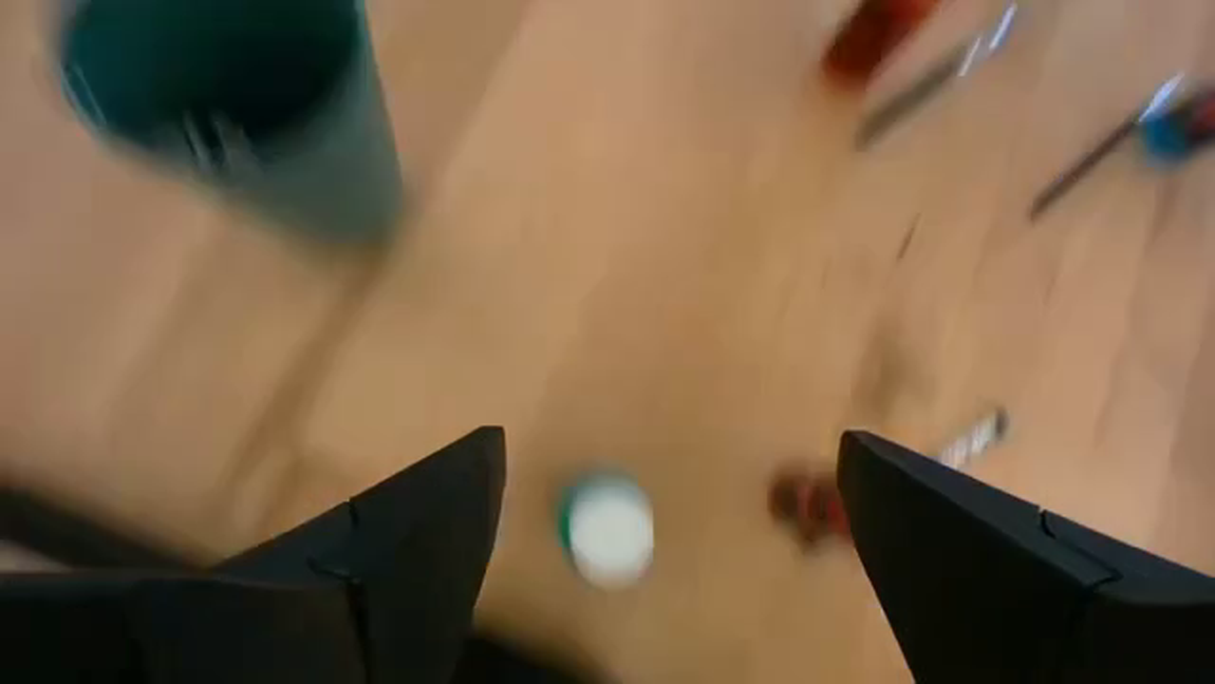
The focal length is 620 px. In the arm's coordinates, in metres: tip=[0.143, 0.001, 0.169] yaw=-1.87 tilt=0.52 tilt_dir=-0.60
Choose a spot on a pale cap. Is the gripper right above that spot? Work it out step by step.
Pale cap: pixel (608, 529)
Going straight down, the gripper lands at: (573, 444)
Offset right in the picture ≈ 0.001 m
Offset up in the picture ≈ -0.025 m
Picture right, in the arm's axes = (cos(yaw), sin(yaw)) = (cos(-1.87), sin(-1.87)) = (-0.295, -0.956)
Picture up, in the arm's axes = (-sin(yaw), cos(yaw)) = (0.956, -0.295)
Move = offset right × picture right + offset up × picture up = 0.001 × (-0.295, -0.956) + (-0.025) × (0.956, -0.295) = (-0.024, 0.006) m
New position = tip + move = (0.143, 0.001) + (-0.024, 0.006) = (0.119, 0.007) m
Length of the move = √((-0.024)² + 0.006²) = 0.025 m
Lined up (within 0.02 m)? 0.025 ≥ 0.02, so no
